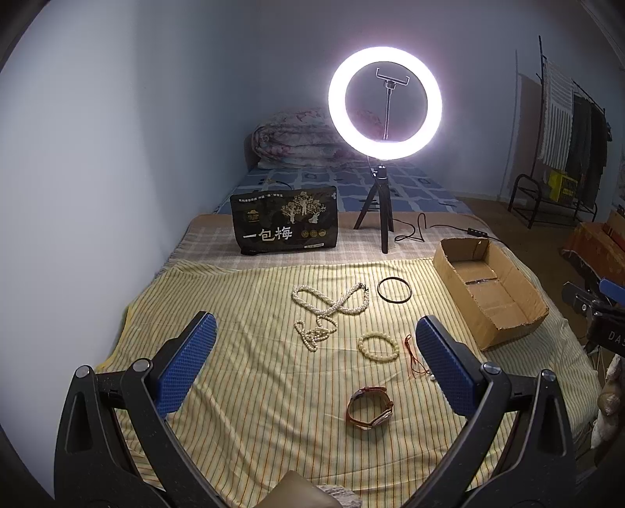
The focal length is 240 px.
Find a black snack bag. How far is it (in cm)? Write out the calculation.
Location: (272, 221)
Opposite edges: (233, 225), (337, 215)
Apparent size = √((337 - 233)² + (225 - 215)²) = 104 px
True size ≈ 23.7 cm
Distance from the camera = focal length × true size / apparent size = 240 × 23.7 / 104 = 54.7 cm
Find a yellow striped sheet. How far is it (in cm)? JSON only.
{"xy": [261, 411], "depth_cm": 25.8}
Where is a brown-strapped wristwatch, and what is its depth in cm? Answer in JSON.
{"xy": [370, 390], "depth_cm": 26.8}
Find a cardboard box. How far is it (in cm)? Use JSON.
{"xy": [500, 306], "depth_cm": 37.4}
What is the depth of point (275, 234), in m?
0.542
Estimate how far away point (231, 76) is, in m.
0.873
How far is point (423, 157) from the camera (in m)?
1.710
